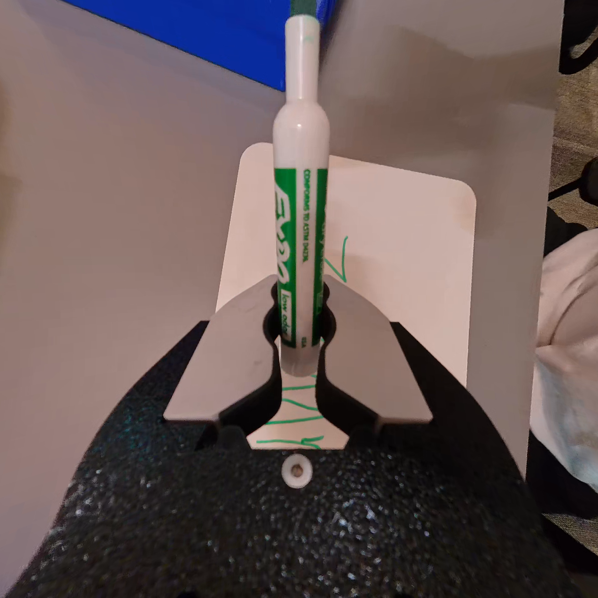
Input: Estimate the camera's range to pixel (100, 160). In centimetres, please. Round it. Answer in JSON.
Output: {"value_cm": 21}
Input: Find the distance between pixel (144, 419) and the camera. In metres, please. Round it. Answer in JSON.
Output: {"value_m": 0.06}
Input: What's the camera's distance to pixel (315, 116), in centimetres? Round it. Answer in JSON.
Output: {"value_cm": 7}
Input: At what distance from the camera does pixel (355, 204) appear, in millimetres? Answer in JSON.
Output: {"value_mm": 235}
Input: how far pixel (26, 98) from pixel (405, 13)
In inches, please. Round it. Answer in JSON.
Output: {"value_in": 14}
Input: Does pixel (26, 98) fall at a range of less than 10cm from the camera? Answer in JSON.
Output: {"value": false}
